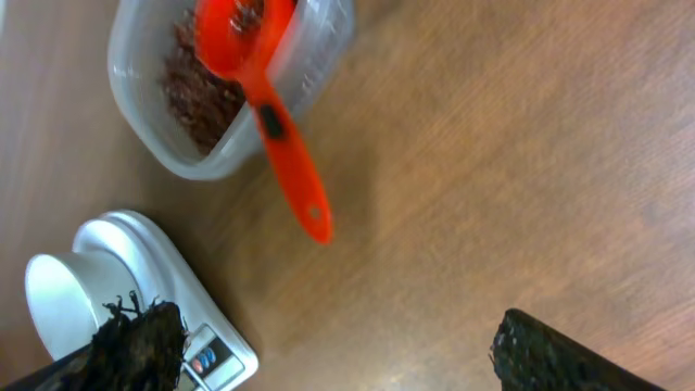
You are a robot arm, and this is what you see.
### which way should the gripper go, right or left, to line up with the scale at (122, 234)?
left

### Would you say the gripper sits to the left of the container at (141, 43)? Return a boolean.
false

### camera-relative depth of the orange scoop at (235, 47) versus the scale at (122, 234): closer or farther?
closer

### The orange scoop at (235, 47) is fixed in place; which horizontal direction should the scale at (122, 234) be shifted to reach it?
right

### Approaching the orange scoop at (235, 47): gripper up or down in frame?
up

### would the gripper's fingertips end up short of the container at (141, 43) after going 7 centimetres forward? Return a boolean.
true

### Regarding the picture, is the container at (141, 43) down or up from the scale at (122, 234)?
up

